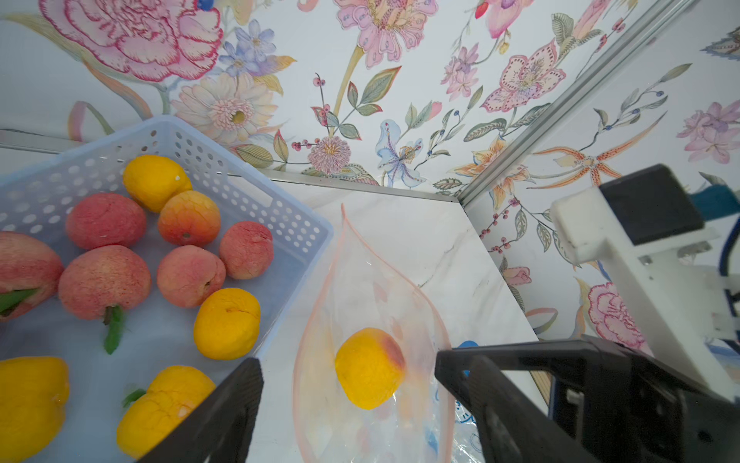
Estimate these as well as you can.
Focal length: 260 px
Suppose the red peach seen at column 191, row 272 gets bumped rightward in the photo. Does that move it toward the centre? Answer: yes
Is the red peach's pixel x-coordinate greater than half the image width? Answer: no
